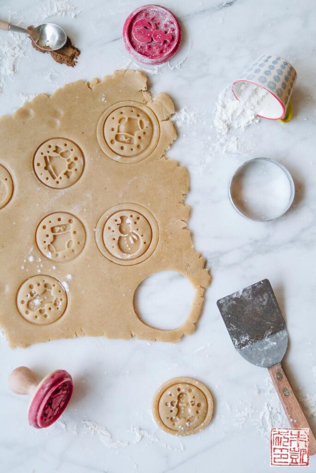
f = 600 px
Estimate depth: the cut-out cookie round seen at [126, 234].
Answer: Around 694 mm.
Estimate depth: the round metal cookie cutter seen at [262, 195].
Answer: Around 691 mm.
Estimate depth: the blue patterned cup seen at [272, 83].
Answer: Around 634 mm.
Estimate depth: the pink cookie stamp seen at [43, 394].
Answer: Around 647 mm.
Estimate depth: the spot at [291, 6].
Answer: Around 702 mm.
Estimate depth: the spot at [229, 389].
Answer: Around 698 mm.
